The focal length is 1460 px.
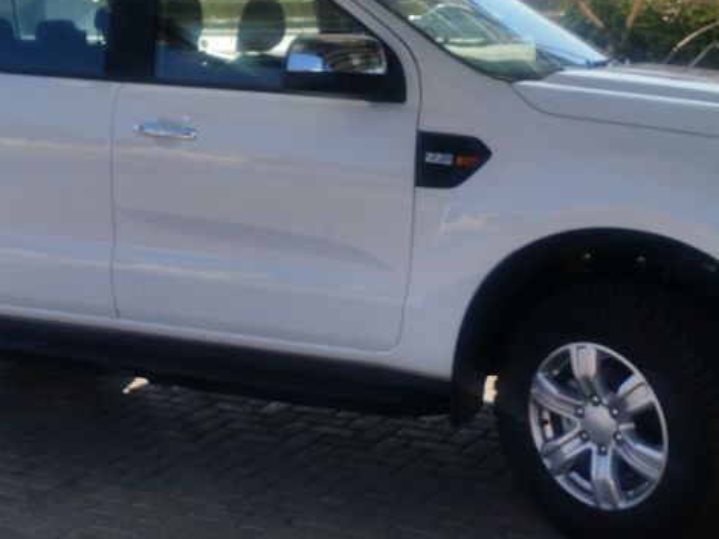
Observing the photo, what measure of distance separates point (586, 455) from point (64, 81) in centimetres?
246

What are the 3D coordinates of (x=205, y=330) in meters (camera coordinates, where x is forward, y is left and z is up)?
(5.41, 0.57, -0.23)

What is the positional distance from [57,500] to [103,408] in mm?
1192

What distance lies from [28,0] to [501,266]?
2381 millimetres

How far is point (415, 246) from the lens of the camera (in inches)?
194

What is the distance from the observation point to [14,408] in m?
6.64

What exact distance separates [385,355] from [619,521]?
0.96 metres

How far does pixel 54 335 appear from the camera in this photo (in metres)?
5.82

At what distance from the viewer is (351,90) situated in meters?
4.98

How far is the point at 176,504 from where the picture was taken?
17.6ft

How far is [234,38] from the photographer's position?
17.8 ft

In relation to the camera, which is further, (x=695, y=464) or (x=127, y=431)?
(x=127, y=431)

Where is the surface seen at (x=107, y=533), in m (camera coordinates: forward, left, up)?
(5.07, 0.87, -0.92)

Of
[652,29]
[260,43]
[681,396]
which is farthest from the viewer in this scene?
[652,29]

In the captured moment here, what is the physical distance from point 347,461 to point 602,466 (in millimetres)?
1360

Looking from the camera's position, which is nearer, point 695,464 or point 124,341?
point 695,464

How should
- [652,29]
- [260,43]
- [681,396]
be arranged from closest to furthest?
[681,396] → [260,43] → [652,29]

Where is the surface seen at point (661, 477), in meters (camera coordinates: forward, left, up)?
(4.59, -0.94, -0.65)

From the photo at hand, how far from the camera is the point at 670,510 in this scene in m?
4.59

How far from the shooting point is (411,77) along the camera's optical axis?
4.97 meters

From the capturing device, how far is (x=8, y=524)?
17.0 feet

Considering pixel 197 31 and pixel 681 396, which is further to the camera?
pixel 197 31

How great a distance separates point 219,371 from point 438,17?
153cm
